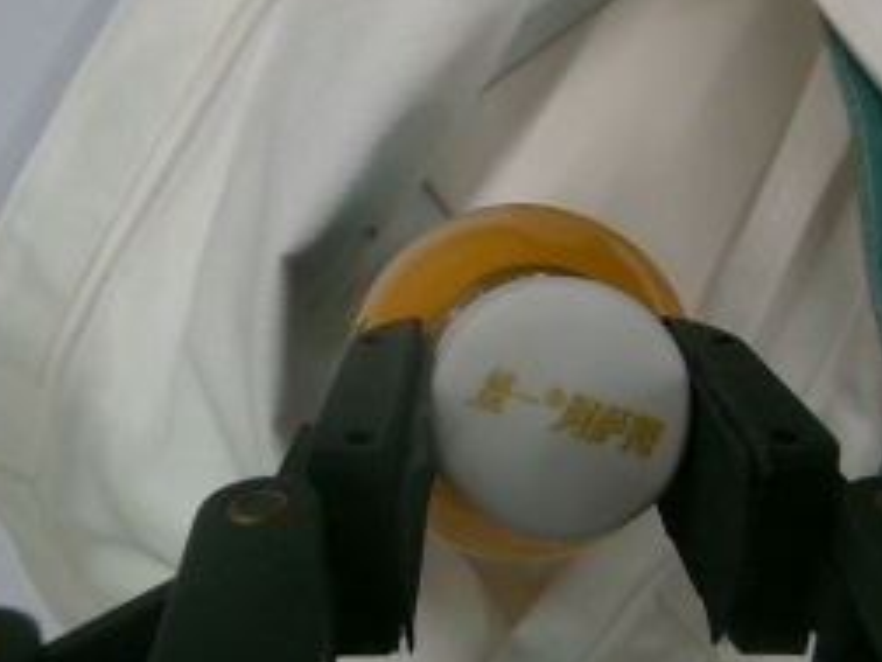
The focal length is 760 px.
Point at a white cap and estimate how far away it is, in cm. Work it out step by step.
Location: (558, 373)
Endpoints: (560, 278), (560, 537)
Span in the image = 537 - 278 = 259 px
Actual span ≈ 3.0 cm
Depth = focal length * actual span / span in the image = 760 * 3.0 / 259 = 8.8 cm
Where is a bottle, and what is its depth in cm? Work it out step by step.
Location: (537, 299)
Endpoints: (432, 413), (667, 333)
Span in the image = sqrt((667 - 432)^2 + (413 - 333)^2) = 248 px
Actual span ≈ 2.9 cm
Depth = focal length * actual span / span in the image = 760 * 2.9 / 248 = 8.9 cm
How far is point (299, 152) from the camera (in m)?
0.160
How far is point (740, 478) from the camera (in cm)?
7.5
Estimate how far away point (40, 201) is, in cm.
20.2
